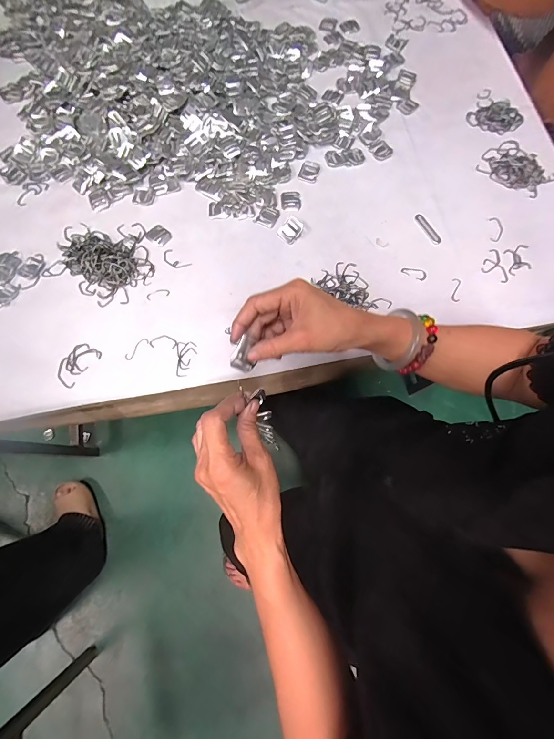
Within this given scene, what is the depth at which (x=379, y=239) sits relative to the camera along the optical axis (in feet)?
1.682

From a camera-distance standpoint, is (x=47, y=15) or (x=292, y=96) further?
(x=47, y=15)

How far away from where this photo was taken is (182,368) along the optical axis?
0.459 metres

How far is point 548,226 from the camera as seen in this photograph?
1.714 feet

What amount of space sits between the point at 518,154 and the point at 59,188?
76.1 cm

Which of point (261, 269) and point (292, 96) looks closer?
point (261, 269)

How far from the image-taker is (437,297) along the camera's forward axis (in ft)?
1.600

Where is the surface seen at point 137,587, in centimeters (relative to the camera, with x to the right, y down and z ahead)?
(-44.9, 70.2, 107.3)

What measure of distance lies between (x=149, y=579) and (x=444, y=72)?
59.19 inches

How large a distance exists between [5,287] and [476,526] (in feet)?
2.126

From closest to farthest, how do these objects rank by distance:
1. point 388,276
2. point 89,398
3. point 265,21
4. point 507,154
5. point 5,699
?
1. point 89,398
2. point 388,276
3. point 507,154
4. point 265,21
5. point 5,699

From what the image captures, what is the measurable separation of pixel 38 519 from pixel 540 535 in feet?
4.615

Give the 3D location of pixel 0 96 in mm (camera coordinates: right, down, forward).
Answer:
(-499, -493, 603)

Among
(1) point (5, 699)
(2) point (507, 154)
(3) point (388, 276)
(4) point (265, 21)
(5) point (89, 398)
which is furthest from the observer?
(1) point (5, 699)

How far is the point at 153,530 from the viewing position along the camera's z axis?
119.0cm

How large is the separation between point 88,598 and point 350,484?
1.061 metres

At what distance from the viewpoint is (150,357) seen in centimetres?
46.6

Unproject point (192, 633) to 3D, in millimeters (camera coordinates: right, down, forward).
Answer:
(-266, 836, 1055)

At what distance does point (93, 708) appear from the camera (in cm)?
102.8

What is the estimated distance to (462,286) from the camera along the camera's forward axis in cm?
49.0

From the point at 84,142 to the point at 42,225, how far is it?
0.157m

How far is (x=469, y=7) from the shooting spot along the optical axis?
0.633 meters

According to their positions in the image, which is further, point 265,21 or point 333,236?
point 265,21
